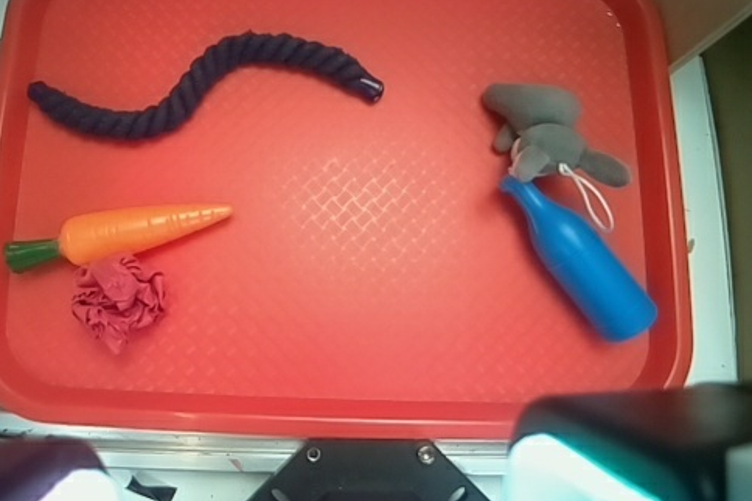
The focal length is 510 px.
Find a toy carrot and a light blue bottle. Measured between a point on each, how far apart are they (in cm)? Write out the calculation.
Toy carrot: pixel (126, 234), depth ≈ 27.2 cm
Light blue bottle: pixel (581, 263), depth ≈ 27.7 cm
Gap in the image plane ≈ 24.8 cm
Depth gap = 27.7 − 27.2 = 0.5 cm
Distance = √(gap in the image plane² + depth gap²) = √(24.8² + 0.5²) = 24.8 cm
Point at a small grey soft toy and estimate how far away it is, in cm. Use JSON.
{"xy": [546, 129], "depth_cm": 27.9}
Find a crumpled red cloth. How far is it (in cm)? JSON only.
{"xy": [117, 305], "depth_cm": 26.1}
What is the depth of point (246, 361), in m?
0.288
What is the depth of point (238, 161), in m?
0.302
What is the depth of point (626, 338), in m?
0.278
